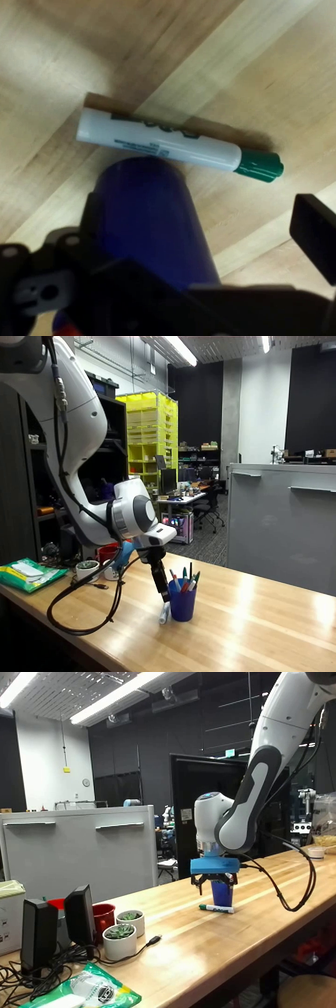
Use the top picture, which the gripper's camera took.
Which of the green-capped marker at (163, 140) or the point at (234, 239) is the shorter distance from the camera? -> green-capped marker at (163, 140)
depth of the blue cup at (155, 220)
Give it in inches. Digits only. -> 6.4
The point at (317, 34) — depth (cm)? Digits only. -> 17.5
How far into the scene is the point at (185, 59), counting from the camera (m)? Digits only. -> 0.176
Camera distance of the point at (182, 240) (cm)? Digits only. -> 15.9
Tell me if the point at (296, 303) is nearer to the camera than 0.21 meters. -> yes
